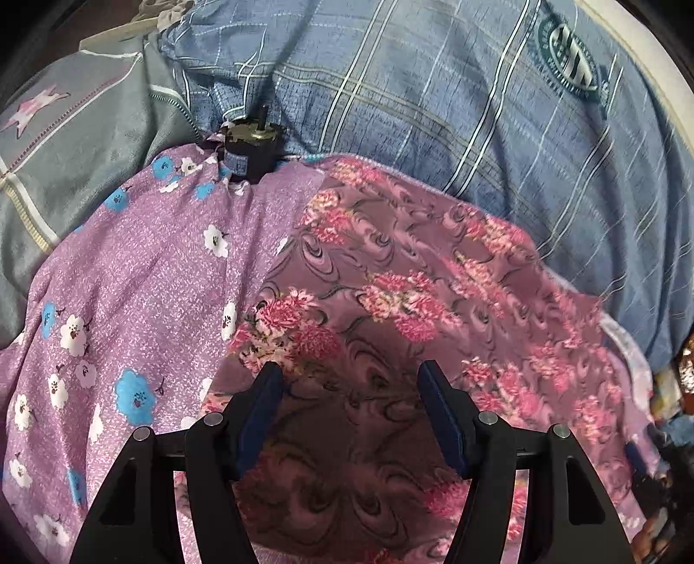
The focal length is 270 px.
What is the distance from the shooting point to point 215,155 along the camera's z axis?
0.219m

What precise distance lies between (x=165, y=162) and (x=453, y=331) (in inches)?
10.15

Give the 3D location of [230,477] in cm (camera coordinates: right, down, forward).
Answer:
(-3.5, 5.5, 6.2)

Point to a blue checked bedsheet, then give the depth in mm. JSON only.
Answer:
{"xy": [434, 96], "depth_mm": 194}

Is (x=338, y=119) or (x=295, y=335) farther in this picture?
(x=338, y=119)

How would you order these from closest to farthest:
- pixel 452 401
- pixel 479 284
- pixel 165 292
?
pixel 452 401
pixel 165 292
pixel 479 284

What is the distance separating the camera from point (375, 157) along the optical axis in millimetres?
240

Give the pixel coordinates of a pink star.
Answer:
(32, 109)

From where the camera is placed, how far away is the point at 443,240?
0.710 ft

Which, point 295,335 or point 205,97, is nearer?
point 295,335

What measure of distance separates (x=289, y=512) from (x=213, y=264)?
0.455ft

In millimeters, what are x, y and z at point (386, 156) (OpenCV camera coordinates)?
(38, -134, 238)

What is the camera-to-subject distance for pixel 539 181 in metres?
0.215

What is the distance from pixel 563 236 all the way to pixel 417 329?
250 mm

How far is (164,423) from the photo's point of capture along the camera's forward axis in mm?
96

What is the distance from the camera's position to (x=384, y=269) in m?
0.172

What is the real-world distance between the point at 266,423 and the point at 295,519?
4.8cm

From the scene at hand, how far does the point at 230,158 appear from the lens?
0.723 feet

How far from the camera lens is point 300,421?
10.9cm
